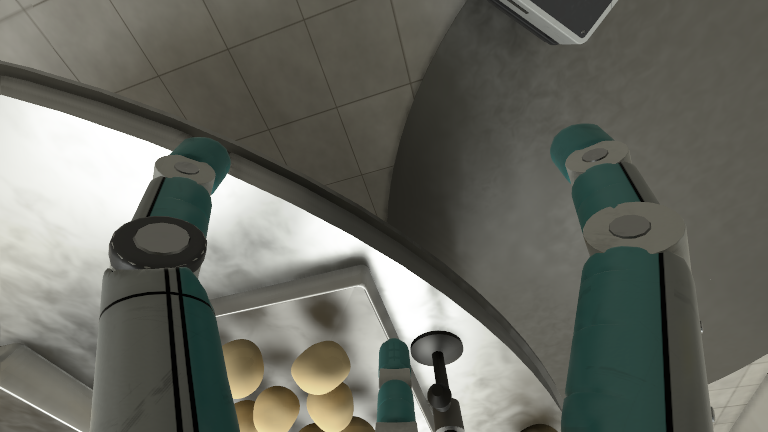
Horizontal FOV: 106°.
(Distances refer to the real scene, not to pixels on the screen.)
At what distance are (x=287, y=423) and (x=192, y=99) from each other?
1.179 m

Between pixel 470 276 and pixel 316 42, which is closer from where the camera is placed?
pixel 316 42

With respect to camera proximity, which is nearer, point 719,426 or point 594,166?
point 594,166

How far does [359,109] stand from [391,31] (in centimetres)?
28.7

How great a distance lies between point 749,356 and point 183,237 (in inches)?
127.72

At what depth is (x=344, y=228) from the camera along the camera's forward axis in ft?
1.392

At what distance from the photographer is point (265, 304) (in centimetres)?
43.6

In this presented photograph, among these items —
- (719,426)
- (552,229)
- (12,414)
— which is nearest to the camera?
(12,414)

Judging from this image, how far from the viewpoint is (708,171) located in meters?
1.255

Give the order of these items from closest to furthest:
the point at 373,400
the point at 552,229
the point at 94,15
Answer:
the point at 373,400 → the point at 94,15 → the point at 552,229

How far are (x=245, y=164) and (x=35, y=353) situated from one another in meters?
0.622

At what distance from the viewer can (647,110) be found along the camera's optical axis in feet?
3.695

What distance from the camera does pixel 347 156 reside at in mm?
1246

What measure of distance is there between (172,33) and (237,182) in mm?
1032

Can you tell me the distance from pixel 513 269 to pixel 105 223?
1.603 metres

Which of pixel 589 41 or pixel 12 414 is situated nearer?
pixel 12 414

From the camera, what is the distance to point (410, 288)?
477 mm

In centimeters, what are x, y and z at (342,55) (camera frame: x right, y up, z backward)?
(-15.0, 58.0, -104.8)

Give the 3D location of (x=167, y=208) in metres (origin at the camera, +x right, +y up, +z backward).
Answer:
(-0.056, 0.002, -0.075)

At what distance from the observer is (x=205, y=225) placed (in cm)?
8.3

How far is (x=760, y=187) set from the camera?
129.2 cm

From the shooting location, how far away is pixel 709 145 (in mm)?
1196

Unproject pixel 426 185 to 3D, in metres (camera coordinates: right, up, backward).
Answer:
(0.191, 0.137, -1.301)
